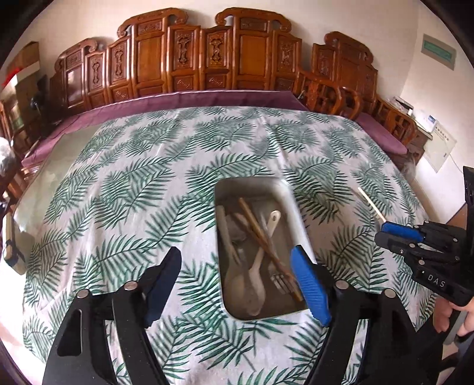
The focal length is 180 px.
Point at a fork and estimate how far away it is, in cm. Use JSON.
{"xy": [281, 278], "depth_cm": 24.4}
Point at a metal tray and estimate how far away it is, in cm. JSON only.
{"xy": [297, 217], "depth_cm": 25.5}
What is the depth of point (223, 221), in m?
0.279
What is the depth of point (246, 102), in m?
0.913
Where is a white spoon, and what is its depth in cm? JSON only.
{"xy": [274, 219], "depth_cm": 29.8}
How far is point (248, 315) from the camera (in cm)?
19.9
